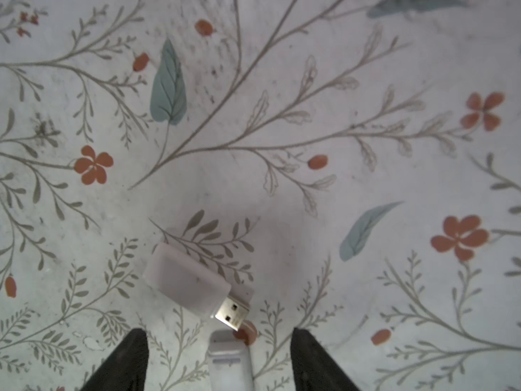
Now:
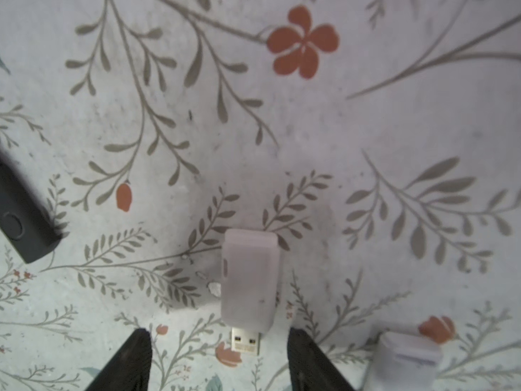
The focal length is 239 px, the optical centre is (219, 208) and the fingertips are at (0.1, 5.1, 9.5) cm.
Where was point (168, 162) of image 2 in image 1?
[35, 254]
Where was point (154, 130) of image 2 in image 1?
[21, 235]
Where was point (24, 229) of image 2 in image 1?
out of view
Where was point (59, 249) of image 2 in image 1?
out of view
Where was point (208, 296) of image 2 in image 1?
[86, 350]
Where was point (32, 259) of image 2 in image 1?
out of view
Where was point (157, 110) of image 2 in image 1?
[20, 221]
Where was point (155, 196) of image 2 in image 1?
[31, 280]
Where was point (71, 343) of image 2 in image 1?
out of view
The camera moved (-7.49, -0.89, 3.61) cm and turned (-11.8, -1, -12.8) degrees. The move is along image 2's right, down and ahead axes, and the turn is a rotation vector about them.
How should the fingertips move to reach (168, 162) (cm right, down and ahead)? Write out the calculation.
In image 1: (35, 254)
Lens distortion: small
With the camera's turn undone = (35, 254) rotated by (11.8, 1, 12.8) degrees = (42, 164)
Parallax in x = 42 − 168 = -126 px
Pixels from centre = 42 − 219 = -177 px
Depth = (focal length × move right − pixels from centre × move ahead) / parallax = (239 × (-7.49) − (-177) × 3.61) / (-126) = (-1790.11 − (-638.97)) / (-126) = -1151.14 / (-126) = 9.1 cm
Right of the camera ≈ -1.9 cm
Down from the camera ≈ -1.6 cm
From the fingertips = (right, down, depth) − fingertips = (-1.9, -1.6, 9.1) − (0.1, 5.1, 9.5) = (-2.0, -6.7, -0.4) cm
If I closed now, would that point be between the fingertips? no
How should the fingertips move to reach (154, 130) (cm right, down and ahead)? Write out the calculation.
In image 1: (21, 235)
Lens distortion: small
With the camera's turn undone = (21, 235) rotated by (11.8, 1, 12.8) degrees = (29, 142)
Parallax in x = 29 − 154 = -125 px
Pixels from centre = 29 − 219 = -190 px
Depth = (focal length × move right − pixels from centre × move ahead) / parallax = (239 × (-7.49) − (-190) × 3.61) / (-125) = (-1790.11 − (-685.9)) / (-125) = -1104.21 / (-125) = 8.8 cm
Right of the camera ≈ -2.4 cm
Down from the camera ≈ -2.7 cm
From the fingertips = (right, down, depth) − fingertips = (-2.4, -2.7, 8.8) − (0.1, 5.1, 9.5) = (-2.5, -7.8, -0.7) cm
If I closed now, would that point be between the fingertips? no
